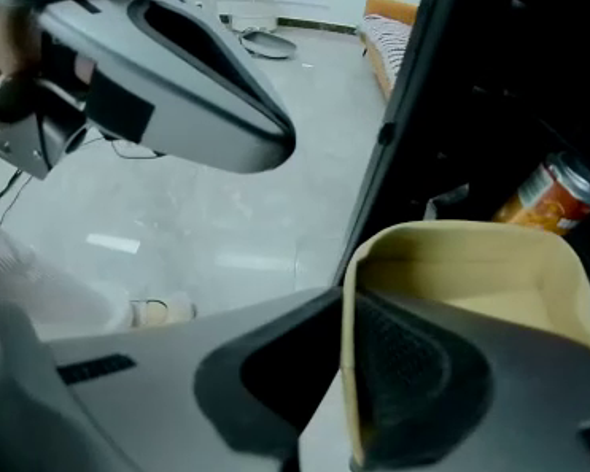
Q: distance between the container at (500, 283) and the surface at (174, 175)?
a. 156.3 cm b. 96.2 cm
b. 96.2 cm
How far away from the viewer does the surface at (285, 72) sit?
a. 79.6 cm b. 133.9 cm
b. 133.9 cm
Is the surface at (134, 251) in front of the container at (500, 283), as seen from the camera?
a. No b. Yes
a. No
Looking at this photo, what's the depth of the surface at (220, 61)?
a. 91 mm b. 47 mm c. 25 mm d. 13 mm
a. 91 mm
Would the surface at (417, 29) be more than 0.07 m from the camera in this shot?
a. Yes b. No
a. Yes
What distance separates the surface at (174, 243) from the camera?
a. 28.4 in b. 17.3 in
a. 28.4 in
